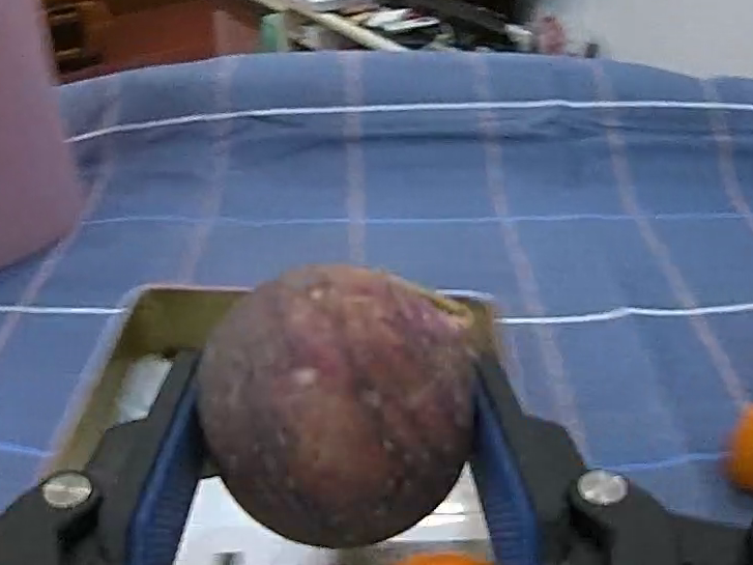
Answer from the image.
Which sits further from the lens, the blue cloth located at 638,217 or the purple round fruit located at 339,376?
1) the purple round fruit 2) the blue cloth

2)

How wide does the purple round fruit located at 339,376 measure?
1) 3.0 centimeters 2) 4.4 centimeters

2)

